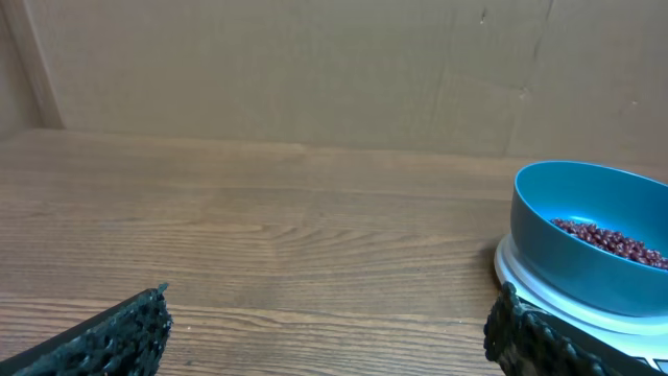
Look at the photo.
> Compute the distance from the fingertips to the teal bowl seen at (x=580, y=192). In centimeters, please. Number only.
37.4
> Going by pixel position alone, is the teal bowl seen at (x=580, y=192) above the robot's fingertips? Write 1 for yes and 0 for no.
1
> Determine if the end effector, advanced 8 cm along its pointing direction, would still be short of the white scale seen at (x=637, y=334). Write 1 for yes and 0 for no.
1
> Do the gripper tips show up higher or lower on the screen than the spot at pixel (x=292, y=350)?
higher
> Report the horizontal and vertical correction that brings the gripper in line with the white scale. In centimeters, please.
right: 23.9, down: 14.8
